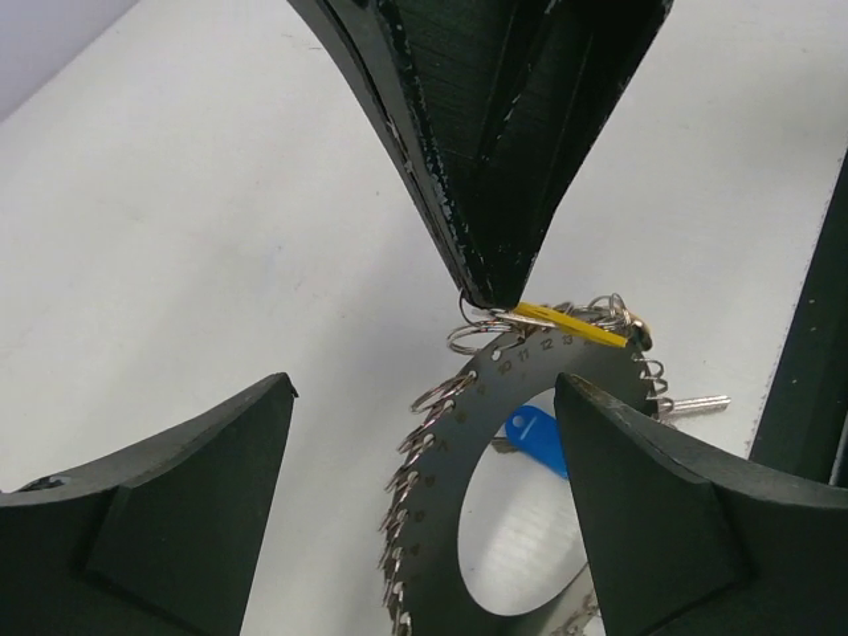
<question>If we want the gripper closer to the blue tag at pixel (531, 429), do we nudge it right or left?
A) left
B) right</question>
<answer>B)</answer>
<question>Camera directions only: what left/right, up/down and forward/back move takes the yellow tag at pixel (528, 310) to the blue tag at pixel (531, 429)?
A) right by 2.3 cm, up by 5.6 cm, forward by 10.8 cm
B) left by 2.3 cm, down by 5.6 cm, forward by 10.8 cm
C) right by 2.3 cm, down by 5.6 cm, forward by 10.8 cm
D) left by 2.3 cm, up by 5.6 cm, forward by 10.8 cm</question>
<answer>C)</answer>
